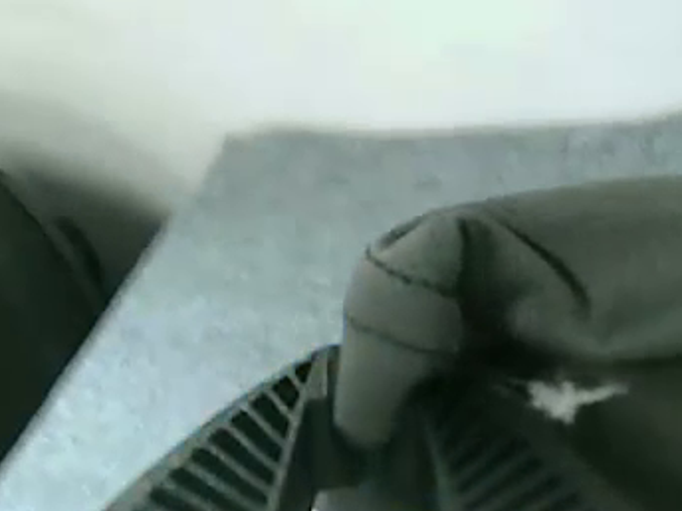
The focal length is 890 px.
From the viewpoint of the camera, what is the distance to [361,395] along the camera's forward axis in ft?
0.400

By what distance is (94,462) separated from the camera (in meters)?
0.546

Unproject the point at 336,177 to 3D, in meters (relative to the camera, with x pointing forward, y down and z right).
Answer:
(0.644, -0.056, -0.004)

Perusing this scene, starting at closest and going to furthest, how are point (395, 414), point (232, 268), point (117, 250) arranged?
point (395, 414) < point (232, 268) < point (117, 250)

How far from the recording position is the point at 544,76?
581 mm

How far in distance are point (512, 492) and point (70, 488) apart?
485 millimetres

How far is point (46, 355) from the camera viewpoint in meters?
0.710

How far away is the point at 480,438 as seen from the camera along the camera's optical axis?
0.364 feet

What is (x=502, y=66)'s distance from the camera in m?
0.587

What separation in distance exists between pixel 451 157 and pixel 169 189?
0.312m

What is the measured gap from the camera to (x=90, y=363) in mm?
610

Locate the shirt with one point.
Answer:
[681, 335]

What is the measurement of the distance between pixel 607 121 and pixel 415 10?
14.8 centimetres

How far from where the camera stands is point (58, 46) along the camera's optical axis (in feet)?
2.395

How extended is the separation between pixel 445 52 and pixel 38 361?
1.279 feet

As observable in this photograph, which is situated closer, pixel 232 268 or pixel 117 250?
pixel 232 268

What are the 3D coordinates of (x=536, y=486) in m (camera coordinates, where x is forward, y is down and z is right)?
(0.100, 0.026, 0.022)

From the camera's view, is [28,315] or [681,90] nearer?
[681,90]
